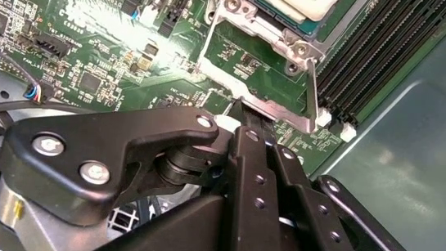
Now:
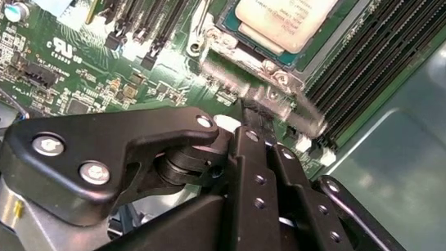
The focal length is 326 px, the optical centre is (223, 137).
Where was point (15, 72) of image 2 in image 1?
[25, 42]
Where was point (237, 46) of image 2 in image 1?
[257, 13]
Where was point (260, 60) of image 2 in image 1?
[280, 29]
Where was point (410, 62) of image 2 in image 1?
[435, 32]
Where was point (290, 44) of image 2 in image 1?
[311, 11]
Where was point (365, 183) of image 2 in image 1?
[384, 160]
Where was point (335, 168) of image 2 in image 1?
[354, 146]
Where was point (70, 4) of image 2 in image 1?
out of view
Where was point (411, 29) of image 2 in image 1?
out of view
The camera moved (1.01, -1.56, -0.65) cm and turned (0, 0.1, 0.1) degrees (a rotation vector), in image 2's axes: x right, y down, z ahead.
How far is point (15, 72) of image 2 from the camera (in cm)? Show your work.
Match in image 1: (25, 42)
Lens distortion: small
With the camera's turn undone = (25, 42) rotated by (0, -0.1, -0.1) degrees = (24, 42)
Disparity in y = 42 − 72 = -30 px
Pixels from centre = 42 − 137 = -95 px
Depth = (focal length × move down − pixels from centre × move ahead) / disparity = (326 × (-1.56) − (-95) × (-0.65)) / (-30) = (-508.56 − 61.75) / (-30) = -570.31 / (-30) = 19.0 cm
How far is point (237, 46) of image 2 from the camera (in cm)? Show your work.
Match in image 1: (257, 13)
Lens distortion: small
With the camera's turn undone = (257, 13) rotated by (0, -0.1, -0.1) degrees = (256, 13)
Disparity in y = 13 − 46 = -33 px
Pixels from centre = 13 − 137 = -124 px
Depth = (focal length × move down − pixels from centre × move ahead) / disparity = (326 × (-1.56) − (-124) × (-0.65)) / (-33) = (-508.56 − 80.6) / (-33) = -589.16 / (-33) = 17.9 cm
